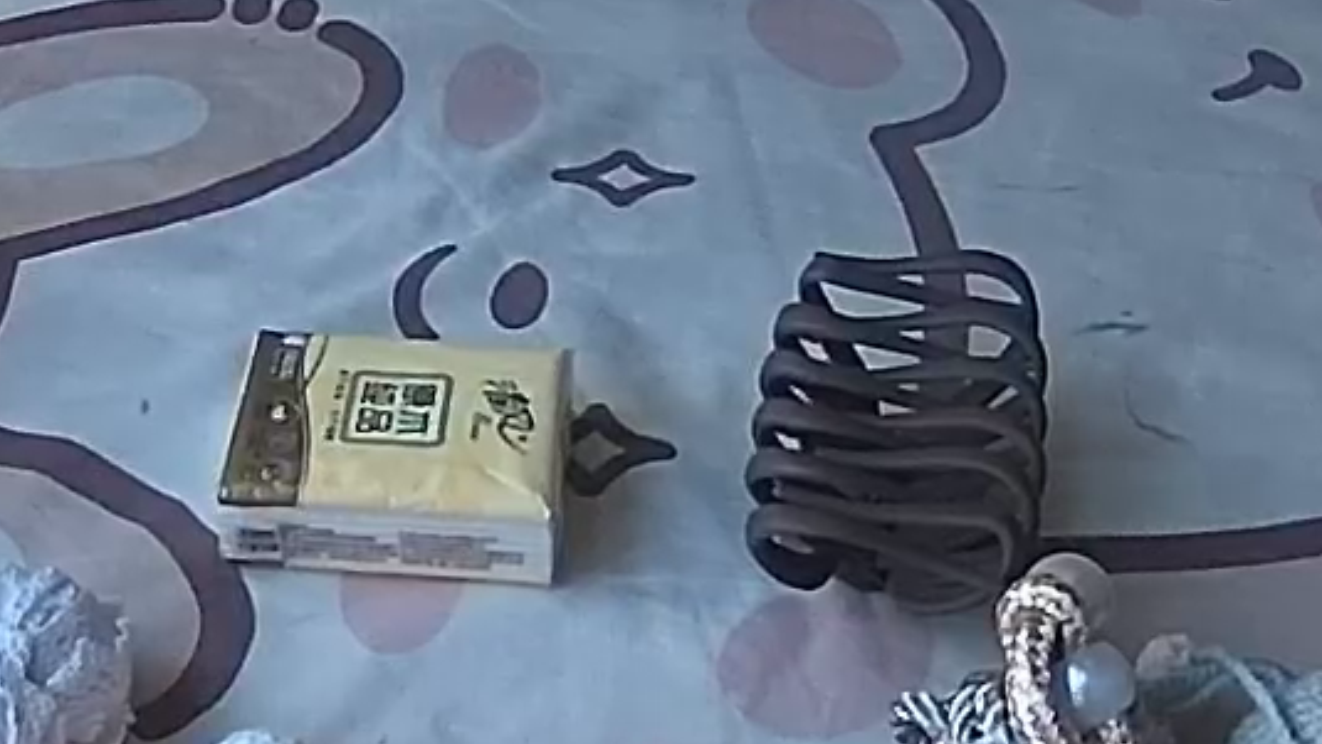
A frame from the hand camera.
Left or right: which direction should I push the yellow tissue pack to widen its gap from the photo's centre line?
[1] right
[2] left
[2] left
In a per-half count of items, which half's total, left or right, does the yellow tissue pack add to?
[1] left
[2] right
[1] left
